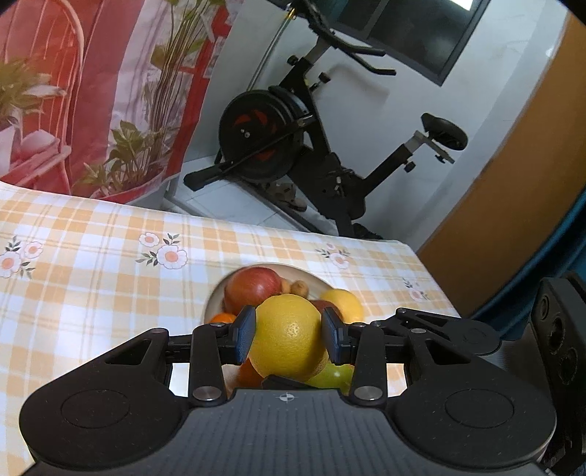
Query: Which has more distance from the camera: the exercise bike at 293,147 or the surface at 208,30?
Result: the exercise bike at 293,147
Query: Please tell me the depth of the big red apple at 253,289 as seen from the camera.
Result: Depth: 10.0 inches.
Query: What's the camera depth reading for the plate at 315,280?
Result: I'd estimate 14.0 inches.
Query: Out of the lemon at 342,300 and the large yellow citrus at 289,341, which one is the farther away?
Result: The lemon is more distant.
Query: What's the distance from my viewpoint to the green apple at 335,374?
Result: That's 9.3 inches.
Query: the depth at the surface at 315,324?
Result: Somewhere near 6.0 inches.
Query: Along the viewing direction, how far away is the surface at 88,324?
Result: Estimated at 8.0 inches.
